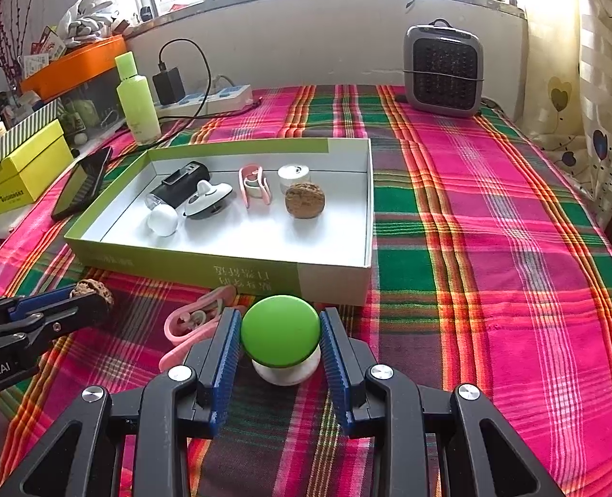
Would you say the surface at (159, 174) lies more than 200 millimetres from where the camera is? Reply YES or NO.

YES.

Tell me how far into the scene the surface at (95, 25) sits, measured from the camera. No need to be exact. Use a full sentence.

The camera sees the surface at (95, 25) at a depth of 355 millimetres.

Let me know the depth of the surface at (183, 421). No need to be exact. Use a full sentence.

Looking through the camera, the surface at (183, 421) is about 63 millimetres away.

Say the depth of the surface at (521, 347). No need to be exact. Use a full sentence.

The z-distance from the camera to the surface at (521, 347) is 135 millimetres.

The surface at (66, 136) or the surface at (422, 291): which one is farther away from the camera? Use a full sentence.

Out of the surface at (66, 136) and the surface at (422, 291), the one further from the camera is the surface at (66, 136).

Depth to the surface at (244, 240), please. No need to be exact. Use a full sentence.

The surface at (244, 240) is at a depth of 217 millimetres.

